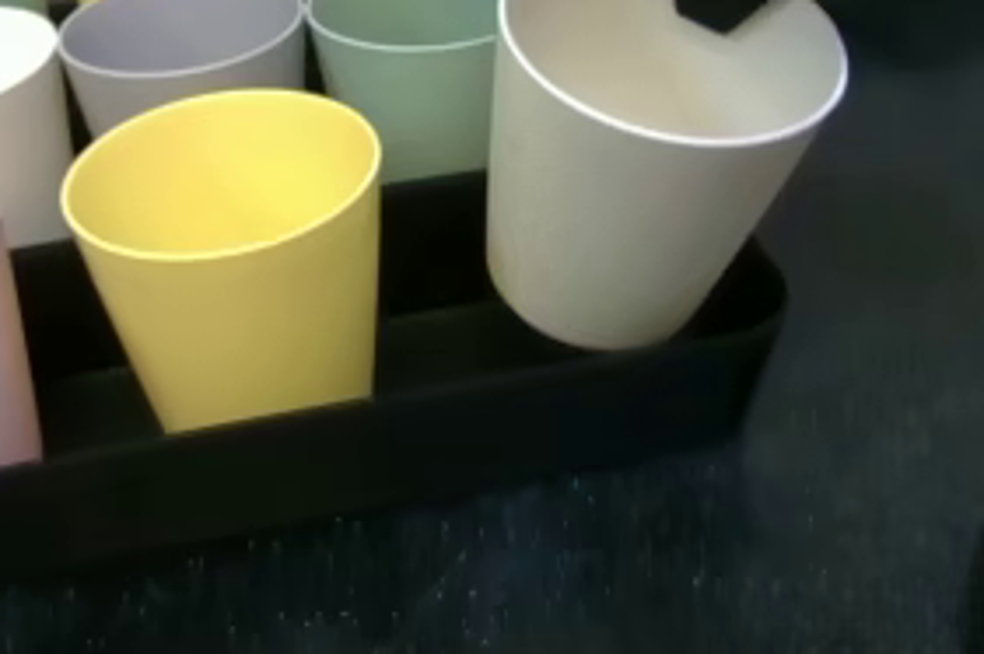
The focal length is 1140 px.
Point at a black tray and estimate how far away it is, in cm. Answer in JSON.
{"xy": [502, 407], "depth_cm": 28.0}
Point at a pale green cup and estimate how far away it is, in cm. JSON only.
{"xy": [400, 12], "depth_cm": 39.4}
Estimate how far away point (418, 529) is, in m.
0.29
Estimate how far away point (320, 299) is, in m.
0.27
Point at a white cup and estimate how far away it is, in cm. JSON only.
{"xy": [635, 92], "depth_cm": 28.7}
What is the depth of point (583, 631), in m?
0.26
